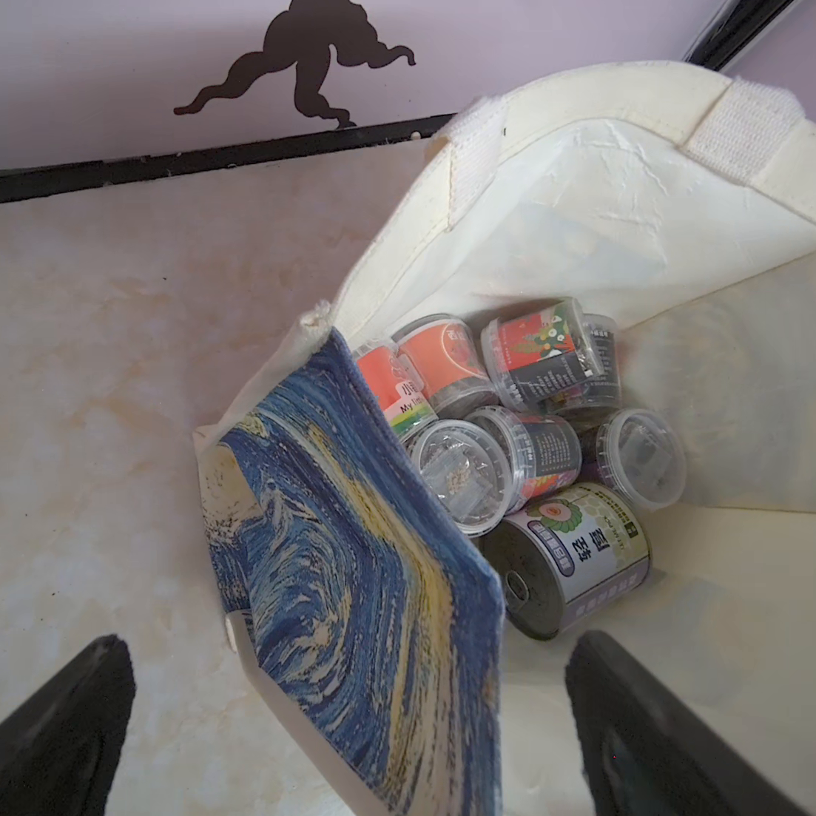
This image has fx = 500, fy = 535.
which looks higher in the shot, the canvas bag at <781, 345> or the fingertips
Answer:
The canvas bag at <781, 345>
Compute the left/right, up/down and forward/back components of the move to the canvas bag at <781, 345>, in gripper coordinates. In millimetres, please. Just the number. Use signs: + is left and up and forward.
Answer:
[-270, -29, 220]
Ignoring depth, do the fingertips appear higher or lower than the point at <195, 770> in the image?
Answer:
Higher
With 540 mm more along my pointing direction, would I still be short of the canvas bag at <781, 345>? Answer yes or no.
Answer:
No
